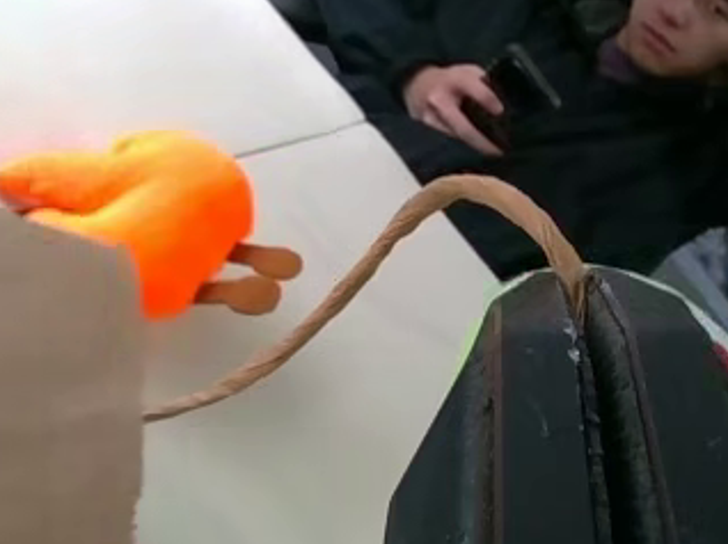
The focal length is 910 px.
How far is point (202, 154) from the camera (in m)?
0.378
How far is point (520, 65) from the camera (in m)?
0.915
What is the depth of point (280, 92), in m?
0.609
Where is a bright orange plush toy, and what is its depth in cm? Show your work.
Pixel: (165, 197)
Endpoints: (85, 151), (273, 304)
Span in the image = √((273 - 85)² + (304 - 151)²) = 242 px
Real span ≈ 9.9 cm
Distance from the camera = focal length × real span / span in the image = 910 × 9.9 / 242 = 37.2 cm
